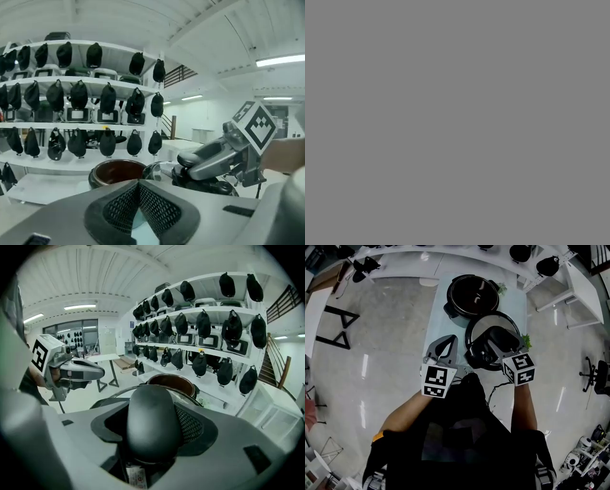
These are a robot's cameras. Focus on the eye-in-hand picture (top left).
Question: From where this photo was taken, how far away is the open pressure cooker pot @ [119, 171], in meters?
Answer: ~0.403 m.

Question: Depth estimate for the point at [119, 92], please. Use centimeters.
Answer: ~109.5 cm.

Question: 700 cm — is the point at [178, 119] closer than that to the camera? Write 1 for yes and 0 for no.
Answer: 1

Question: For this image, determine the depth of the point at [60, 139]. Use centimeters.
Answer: ~58.1 cm.

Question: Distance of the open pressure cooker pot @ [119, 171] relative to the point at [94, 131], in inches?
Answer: ~74.8 in.

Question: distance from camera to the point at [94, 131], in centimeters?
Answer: ~191.3 cm.

